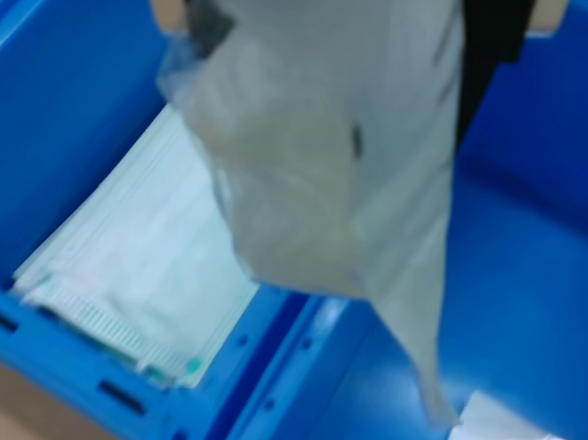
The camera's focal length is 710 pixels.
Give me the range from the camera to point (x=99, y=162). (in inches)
Roughly 13.9 inches from the viewpoint.
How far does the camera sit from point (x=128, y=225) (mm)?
Roughly 333 millimetres.
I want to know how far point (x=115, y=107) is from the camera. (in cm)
Somewhere near 34.3 centimetres.
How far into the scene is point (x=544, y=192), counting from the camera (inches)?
I'd estimate 13.2 inches.
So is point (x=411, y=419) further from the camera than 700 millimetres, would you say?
No
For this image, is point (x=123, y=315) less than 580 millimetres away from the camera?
Yes
